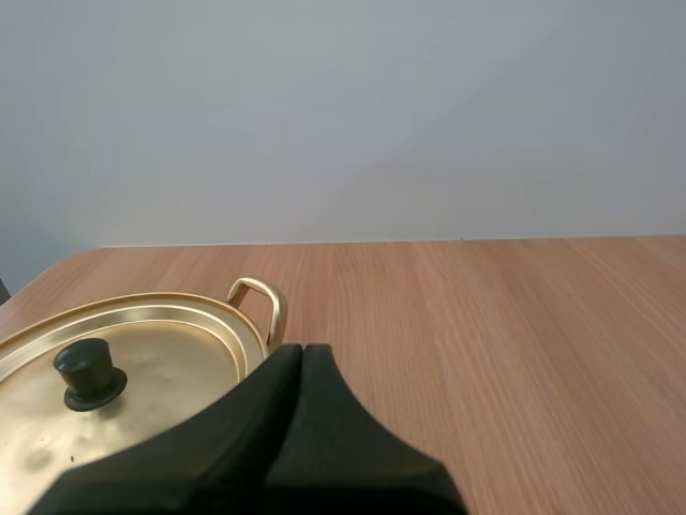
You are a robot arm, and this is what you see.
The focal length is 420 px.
### Please tell me the depth of point (x=402, y=186) as seen from the camera. (in cm) Digits only.
46.6

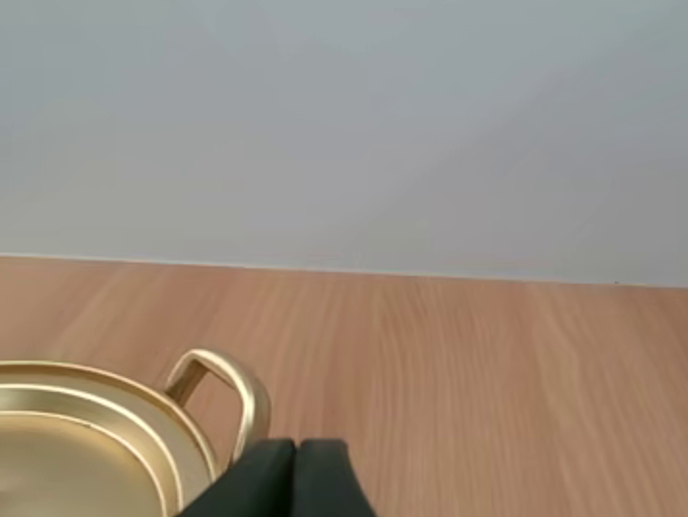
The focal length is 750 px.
### Please tell me the depth of point (x=170, y=27) as seen from the camera. (in cm) Digits only.
44.4

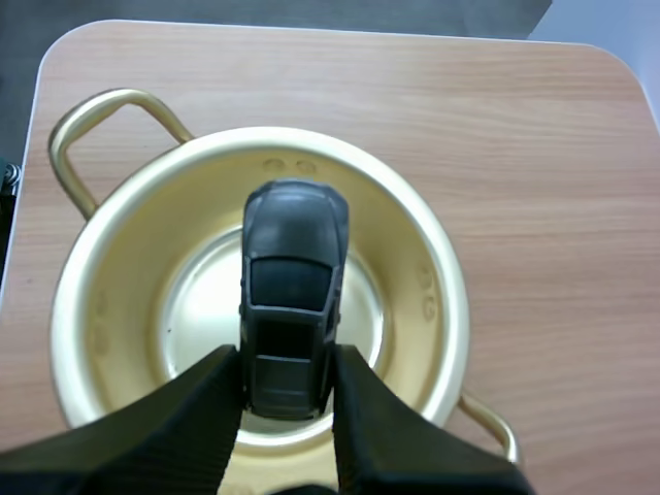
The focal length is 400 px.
### Please tell me the depth of point (x=215, y=253) as seen from the camera. (in cm) Digits only.
22.5

